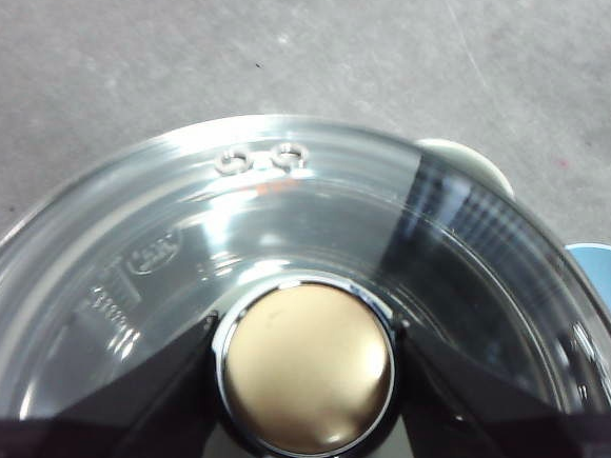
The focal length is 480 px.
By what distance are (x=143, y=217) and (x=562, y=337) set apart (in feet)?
0.504

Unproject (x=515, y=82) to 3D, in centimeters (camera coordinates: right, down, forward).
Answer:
(19.3, -13.5, 44.2)

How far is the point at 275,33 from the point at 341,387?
0.408 metres

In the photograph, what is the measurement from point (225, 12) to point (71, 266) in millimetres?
356

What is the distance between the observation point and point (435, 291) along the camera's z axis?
0.189 meters

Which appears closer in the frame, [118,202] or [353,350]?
[353,350]

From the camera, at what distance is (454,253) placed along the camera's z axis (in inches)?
7.26

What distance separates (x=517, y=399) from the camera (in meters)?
0.084

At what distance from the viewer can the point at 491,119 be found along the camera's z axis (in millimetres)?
420

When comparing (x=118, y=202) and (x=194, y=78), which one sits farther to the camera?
(x=194, y=78)

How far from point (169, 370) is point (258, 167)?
4.15 inches

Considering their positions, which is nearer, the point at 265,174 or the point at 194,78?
the point at 265,174

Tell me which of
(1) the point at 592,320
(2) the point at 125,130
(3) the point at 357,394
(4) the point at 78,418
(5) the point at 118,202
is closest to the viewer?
(4) the point at 78,418

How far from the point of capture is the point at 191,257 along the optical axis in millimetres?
190

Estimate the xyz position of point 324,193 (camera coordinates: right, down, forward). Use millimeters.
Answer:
(8, -14, 193)

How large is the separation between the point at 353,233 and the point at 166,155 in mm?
80

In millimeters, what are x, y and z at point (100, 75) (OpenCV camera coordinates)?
(-172, -129, 404)

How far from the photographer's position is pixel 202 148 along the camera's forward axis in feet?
0.604

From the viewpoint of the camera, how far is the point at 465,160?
25.1cm

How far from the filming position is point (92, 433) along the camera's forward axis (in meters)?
0.069

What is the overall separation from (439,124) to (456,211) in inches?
9.82

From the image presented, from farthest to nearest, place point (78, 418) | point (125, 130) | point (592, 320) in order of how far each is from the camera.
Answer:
point (125, 130)
point (592, 320)
point (78, 418)

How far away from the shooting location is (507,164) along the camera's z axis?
39.9 centimetres
